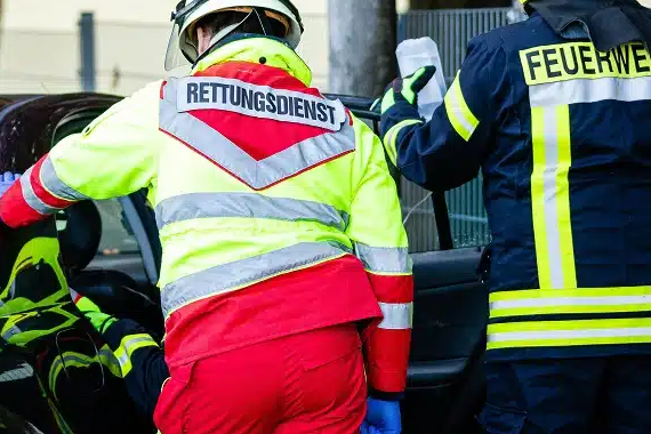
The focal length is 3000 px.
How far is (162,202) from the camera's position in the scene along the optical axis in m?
6.64

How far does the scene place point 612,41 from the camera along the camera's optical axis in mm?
6811

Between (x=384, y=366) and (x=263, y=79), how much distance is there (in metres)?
0.74

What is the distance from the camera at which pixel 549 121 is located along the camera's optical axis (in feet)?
22.5

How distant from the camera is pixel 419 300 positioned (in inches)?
342

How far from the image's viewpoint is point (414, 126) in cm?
743

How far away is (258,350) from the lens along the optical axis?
6377 millimetres

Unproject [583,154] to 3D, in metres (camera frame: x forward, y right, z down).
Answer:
(6.86, 0.59, -0.14)

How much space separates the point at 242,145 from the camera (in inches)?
259

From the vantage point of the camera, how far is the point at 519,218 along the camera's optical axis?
698 centimetres

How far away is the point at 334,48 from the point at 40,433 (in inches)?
162

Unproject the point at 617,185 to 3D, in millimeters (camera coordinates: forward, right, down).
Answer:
(6889, 667, -72)

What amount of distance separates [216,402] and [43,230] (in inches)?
50.5

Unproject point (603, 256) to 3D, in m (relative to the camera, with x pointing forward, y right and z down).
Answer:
(6.88, 0.64, 0.09)

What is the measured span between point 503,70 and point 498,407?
798 millimetres

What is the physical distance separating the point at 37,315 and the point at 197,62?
0.72 meters

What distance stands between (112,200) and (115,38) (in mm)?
10032

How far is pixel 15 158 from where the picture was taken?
25.1ft
